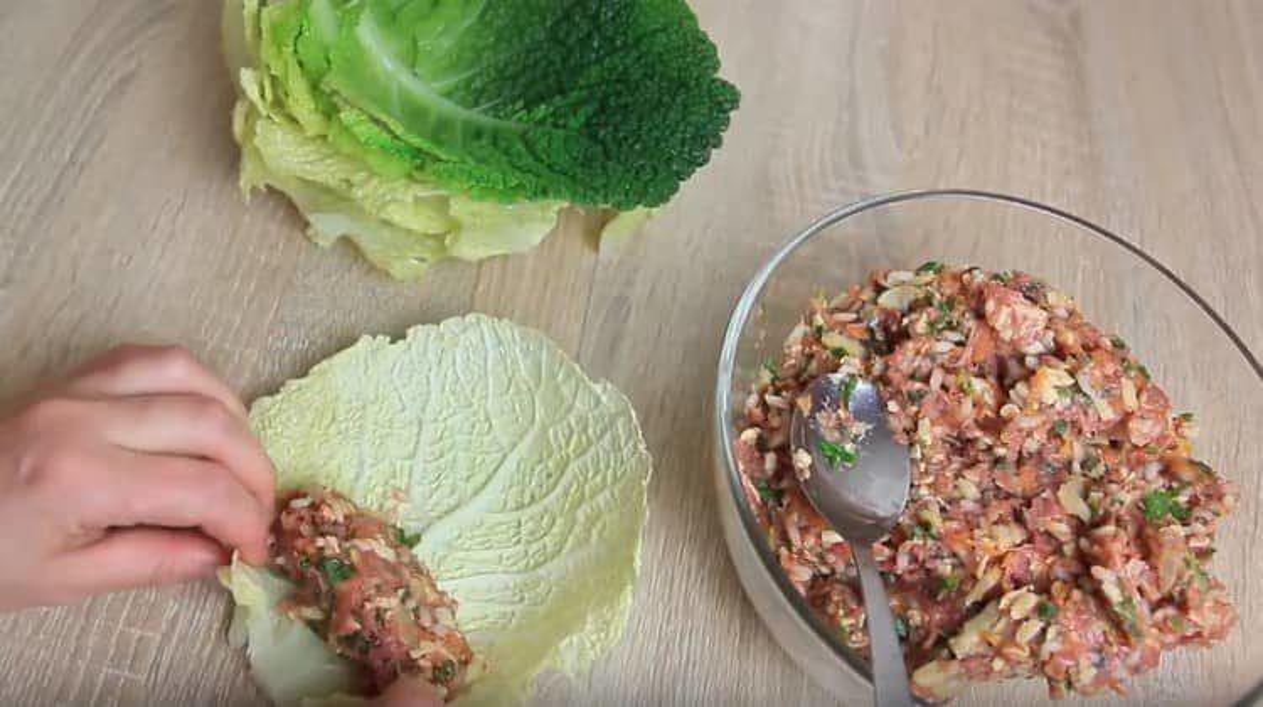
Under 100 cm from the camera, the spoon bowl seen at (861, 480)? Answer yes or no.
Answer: Yes
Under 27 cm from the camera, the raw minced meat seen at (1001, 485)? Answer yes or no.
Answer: No
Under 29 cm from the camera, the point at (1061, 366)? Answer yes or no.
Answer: No
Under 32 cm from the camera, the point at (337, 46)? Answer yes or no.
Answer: No
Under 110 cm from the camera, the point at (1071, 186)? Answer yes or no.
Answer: Yes
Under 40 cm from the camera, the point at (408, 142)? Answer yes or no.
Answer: No
